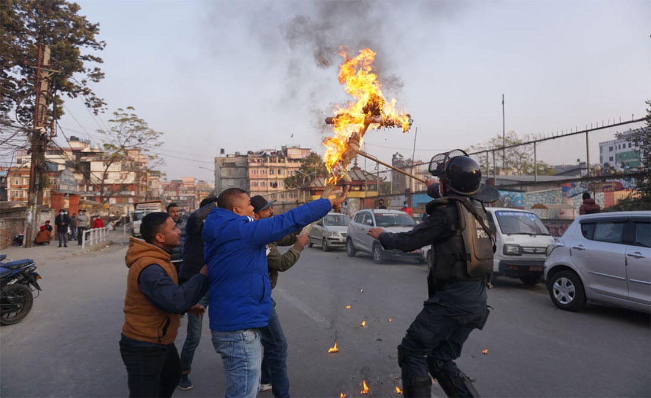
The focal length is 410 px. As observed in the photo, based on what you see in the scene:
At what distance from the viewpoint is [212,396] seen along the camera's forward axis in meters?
4.00

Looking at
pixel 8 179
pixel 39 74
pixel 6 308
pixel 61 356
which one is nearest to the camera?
pixel 61 356

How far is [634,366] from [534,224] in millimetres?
5808

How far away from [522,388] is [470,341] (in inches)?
58.0

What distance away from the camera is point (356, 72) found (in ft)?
18.5

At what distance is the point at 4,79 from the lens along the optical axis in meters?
21.7

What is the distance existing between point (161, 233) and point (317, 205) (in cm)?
113

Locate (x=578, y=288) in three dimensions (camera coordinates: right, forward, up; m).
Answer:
(4.33, 7.07, -1.53)

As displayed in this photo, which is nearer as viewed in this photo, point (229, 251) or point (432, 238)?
point (229, 251)

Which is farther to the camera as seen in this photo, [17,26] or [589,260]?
[17,26]

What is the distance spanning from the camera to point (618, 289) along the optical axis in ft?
21.2

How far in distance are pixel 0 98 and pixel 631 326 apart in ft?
89.6

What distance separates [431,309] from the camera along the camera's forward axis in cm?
316

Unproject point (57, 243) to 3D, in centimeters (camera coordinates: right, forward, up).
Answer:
(-1494, 2303, -246)

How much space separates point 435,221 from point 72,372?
4.37 meters

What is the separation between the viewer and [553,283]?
7.53 meters

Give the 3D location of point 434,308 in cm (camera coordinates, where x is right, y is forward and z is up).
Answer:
(83, 314, -84)

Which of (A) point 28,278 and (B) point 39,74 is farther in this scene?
(B) point 39,74

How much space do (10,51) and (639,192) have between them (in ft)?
88.1

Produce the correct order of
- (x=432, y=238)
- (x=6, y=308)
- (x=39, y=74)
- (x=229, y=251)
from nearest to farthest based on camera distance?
(x=229, y=251) < (x=432, y=238) < (x=6, y=308) < (x=39, y=74)

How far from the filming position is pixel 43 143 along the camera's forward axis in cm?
2055

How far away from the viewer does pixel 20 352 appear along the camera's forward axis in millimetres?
5398

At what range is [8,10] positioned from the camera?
20.2 metres
